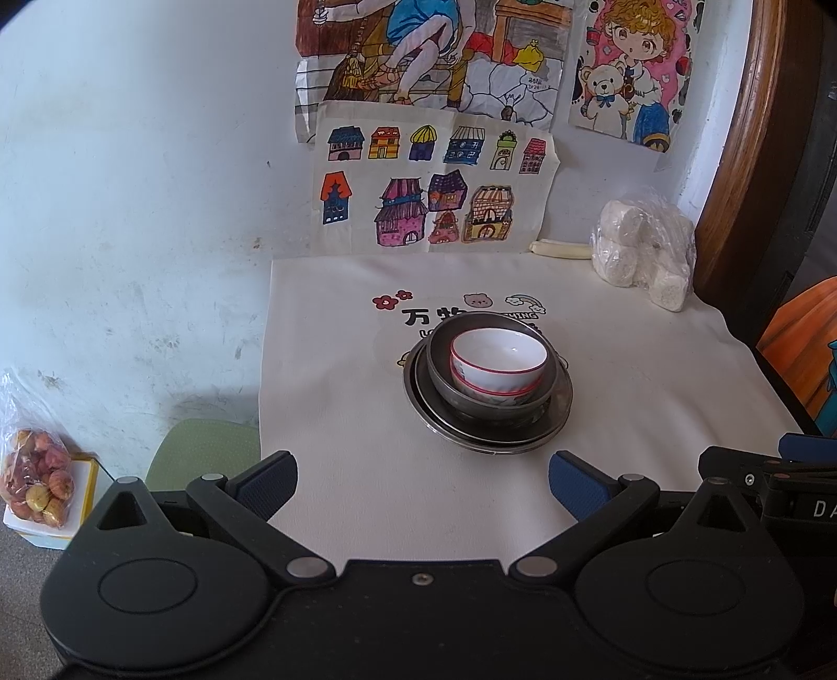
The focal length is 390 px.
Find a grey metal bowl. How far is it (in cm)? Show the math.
Location: (440, 341)
Edge pixels: (429, 338), (550, 395)
Size in the image = √((550 − 429)² + (395 − 338)²) = 134 px
True size ≈ 12.3 cm
Distance from the camera = focal length × true size / size in the image = 390 × 12.3 / 134 = 35.8 cm
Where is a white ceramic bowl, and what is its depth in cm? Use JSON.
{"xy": [495, 360], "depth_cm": 35.2}
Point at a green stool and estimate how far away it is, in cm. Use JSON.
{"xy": [196, 447], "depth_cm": 59.2}
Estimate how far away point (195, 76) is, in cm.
32.9
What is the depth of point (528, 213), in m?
0.603
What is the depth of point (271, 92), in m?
0.381
